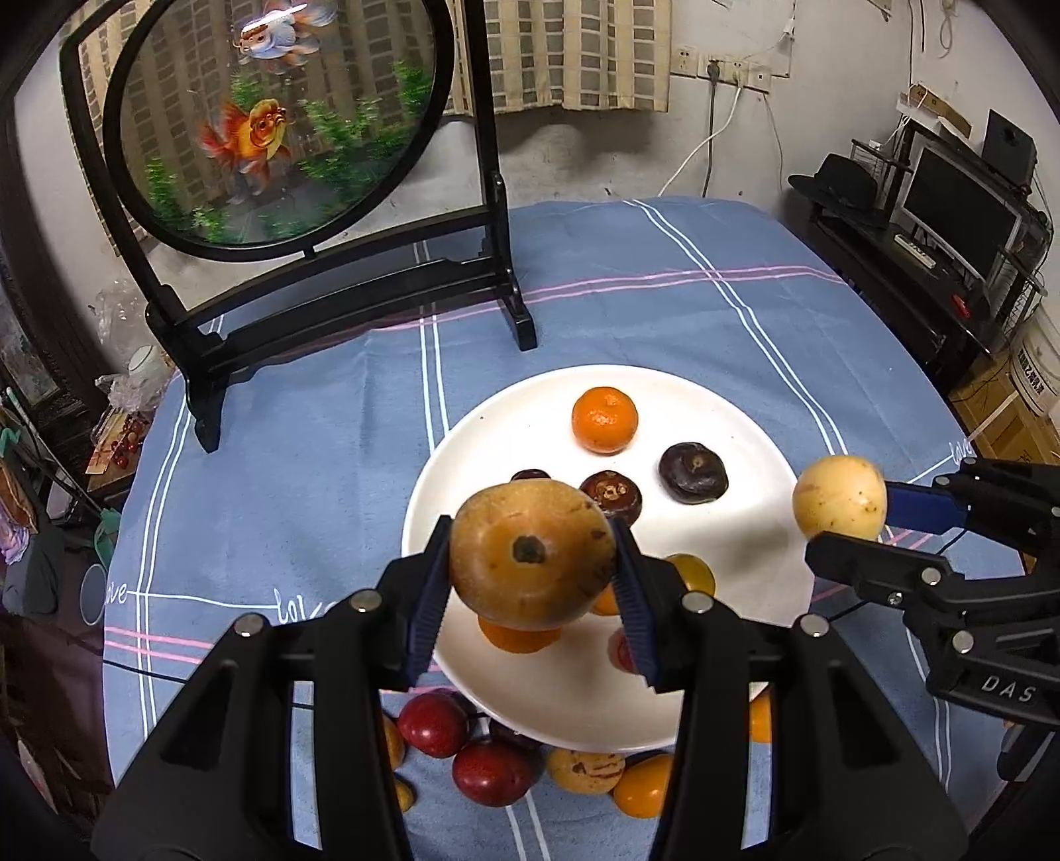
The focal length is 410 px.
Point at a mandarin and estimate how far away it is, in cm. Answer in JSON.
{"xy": [605, 421], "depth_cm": 26.1}
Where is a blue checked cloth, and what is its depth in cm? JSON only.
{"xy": [299, 424], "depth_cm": 31.8}
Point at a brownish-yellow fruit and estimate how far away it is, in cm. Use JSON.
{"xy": [530, 554], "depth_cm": 9.7}
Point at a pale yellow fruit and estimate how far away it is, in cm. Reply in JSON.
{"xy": [839, 497], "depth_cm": 10.3}
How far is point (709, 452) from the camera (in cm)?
25.5
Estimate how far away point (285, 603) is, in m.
0.223
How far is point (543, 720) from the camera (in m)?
0.164
